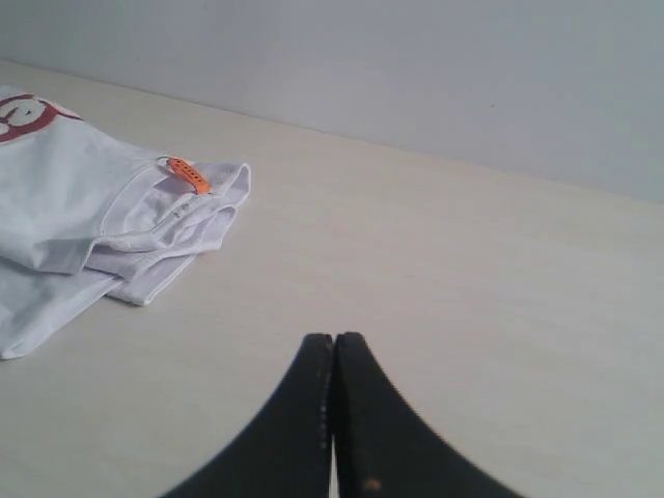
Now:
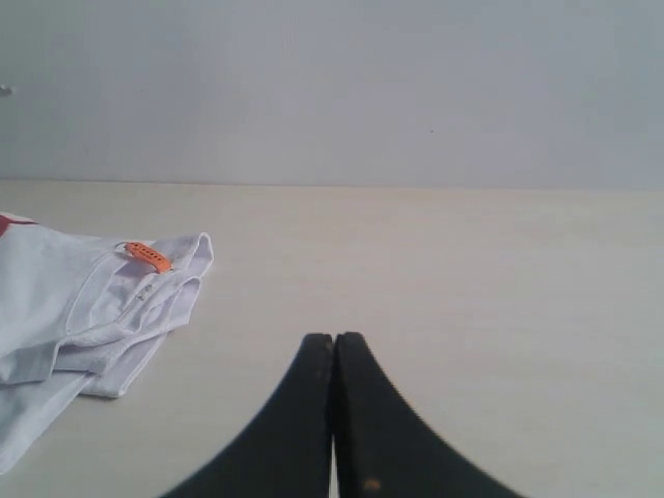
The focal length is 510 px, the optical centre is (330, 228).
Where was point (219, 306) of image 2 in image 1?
[250, 239]
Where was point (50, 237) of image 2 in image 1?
[95, 136]
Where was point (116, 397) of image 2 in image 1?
[141, 305]
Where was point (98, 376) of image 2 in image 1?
[126, 281]
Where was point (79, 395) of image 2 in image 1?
[105, 296]
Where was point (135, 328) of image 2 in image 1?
[168, 243]
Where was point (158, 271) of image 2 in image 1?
[196, 192]
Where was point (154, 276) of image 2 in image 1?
[192, 196]
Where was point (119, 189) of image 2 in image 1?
[165, 103]
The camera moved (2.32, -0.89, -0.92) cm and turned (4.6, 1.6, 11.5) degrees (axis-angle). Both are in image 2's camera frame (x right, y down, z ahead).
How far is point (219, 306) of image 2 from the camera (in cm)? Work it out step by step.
In image 1: (250, 239)
Lens distortion: small
Corrected for the turn = (250, 239) rotated by (-4.6, -1.6, -11.5) degrees = (243, 297)
Shift in x = 243 − 219 = 24 px
Pixels from centre = 243 − 330 = -87 px
Depth = (focal length × move right − pixels from centre × move ahead) ÷ shift = (510 × 2.32 − (-87) × (-0.92)) ÷ 24 = (1183.2 − 80.04) ÷ 24 = 1103.16 ÷ 24 = 46.0 cm
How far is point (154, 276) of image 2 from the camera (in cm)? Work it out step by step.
In image 1: (192, 196)
Lens distortion: small
Corrected for the turn = (192, 196) rotated by (-4.6, -1.6, -11.5) degrees = (177, 266)
Shift in x = 177 − 154 = 23 px
Pixels from centre = 177 − 330 = -153 px
Depth = (focal length × move right − pixels from centre × move ahead) ÷ shift = (510 × 2.32 − (-153) × (-0.92)) ÷ 23 = (1183.2 − 140.76) ÷ 23 = 1042.44 ÷ 23 = 45.3 cm
